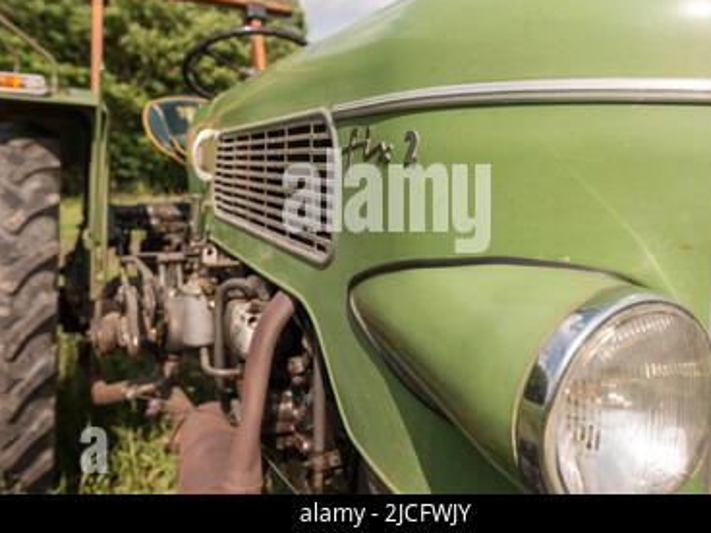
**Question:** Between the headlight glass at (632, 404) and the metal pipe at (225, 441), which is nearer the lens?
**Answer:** The headlight glass.

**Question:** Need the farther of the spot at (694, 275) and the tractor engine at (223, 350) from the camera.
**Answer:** The tractor engine at (223, 350).

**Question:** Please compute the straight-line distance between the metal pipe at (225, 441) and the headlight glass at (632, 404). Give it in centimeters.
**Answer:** Around 74.2 cm.

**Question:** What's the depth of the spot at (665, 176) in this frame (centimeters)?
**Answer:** Around 84.8 cm.

